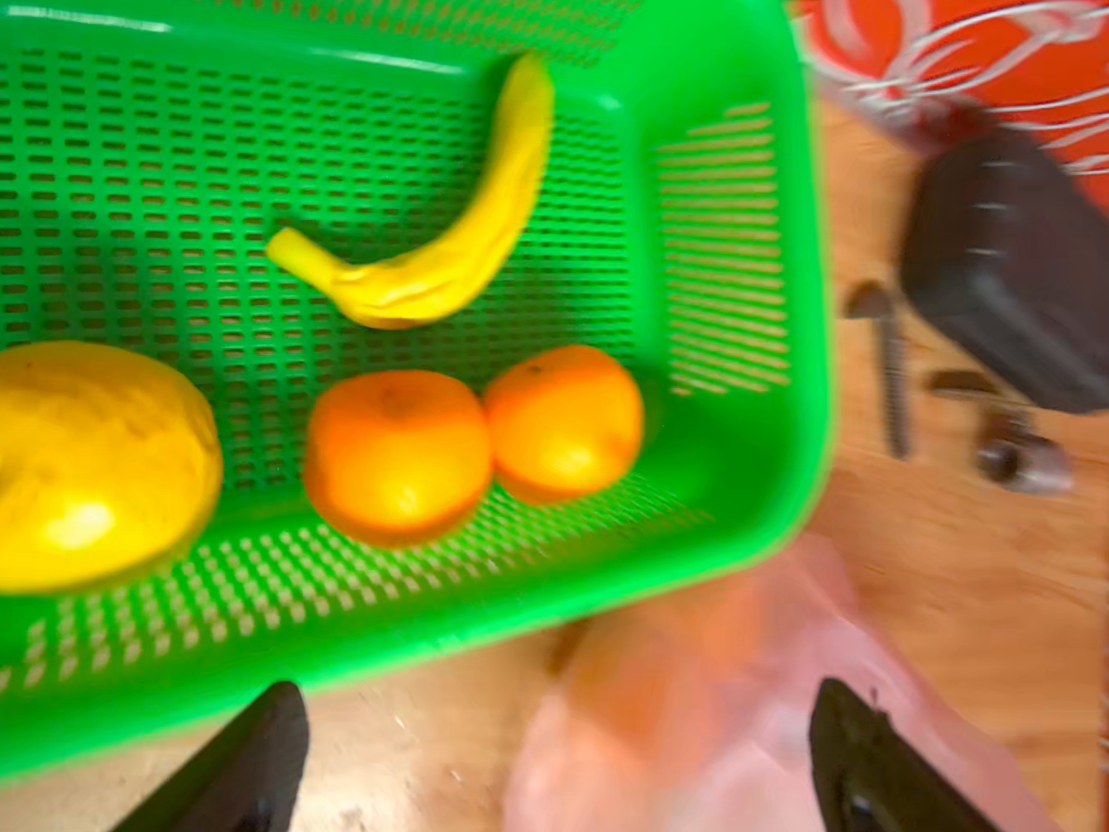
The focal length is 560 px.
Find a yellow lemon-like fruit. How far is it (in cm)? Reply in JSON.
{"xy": [60, 464], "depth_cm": 15.5}
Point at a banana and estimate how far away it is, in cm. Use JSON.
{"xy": [443, 250], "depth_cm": 24.5}
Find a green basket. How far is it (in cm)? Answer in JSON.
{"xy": [808, 259], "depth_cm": 26.3}
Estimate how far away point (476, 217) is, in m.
0.25
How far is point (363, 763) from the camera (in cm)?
26.2
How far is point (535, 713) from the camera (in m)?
0.30
